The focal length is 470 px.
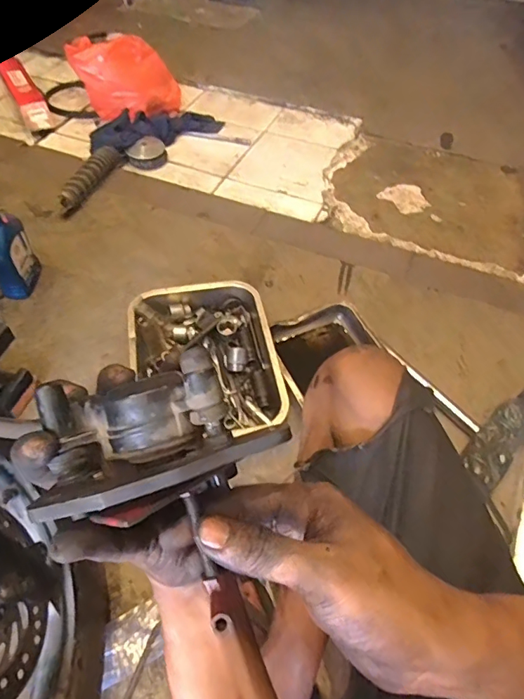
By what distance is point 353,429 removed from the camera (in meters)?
0.47

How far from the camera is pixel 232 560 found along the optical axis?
217 millimetres

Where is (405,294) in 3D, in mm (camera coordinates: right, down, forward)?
(350, -134, 1138)

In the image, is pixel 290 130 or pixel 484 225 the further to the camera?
pixel 290 130

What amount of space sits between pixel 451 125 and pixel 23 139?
155.8cm

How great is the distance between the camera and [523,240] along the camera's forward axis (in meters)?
1.32

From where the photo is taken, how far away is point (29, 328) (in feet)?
3.36

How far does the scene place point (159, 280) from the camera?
1.14m

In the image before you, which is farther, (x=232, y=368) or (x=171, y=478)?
(x=232, y=368)

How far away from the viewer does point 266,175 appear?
149.1 cm

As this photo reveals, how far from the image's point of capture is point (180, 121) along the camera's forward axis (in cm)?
166.9

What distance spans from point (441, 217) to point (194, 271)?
0.74m

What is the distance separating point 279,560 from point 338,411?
0.29m

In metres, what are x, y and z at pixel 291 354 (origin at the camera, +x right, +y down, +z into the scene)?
(0.063, 0.010, 0.982)

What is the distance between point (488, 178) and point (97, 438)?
1.63 m

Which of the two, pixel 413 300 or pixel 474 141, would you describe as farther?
pixel 474 141

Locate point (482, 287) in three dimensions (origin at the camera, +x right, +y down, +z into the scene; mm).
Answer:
(549, -155, 1163)

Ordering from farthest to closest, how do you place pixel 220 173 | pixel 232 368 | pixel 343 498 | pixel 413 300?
pixel 220 173, pixel 413 300, pixel 232 368, pixel 343 498

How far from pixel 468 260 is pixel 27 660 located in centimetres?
121.0

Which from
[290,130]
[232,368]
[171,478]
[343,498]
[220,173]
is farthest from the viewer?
[290,130]

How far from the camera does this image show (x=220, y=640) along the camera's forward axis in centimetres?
29.8

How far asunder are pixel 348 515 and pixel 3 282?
3.394 feet

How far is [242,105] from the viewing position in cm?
179.9
